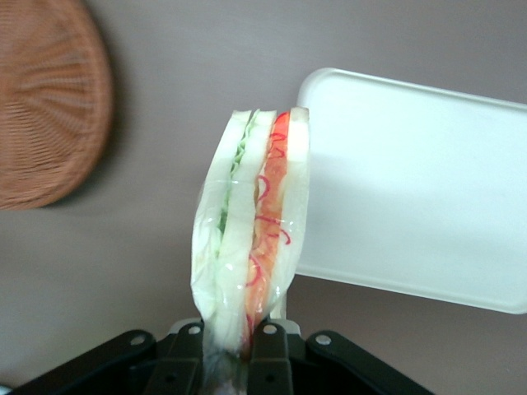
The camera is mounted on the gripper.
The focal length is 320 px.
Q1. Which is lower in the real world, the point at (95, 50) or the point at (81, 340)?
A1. the point at (81, 340)

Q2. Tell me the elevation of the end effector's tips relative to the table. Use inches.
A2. 10.3 inches

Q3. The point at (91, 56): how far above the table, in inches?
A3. 2.3 inches

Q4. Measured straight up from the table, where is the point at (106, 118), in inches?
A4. 2.2 inches

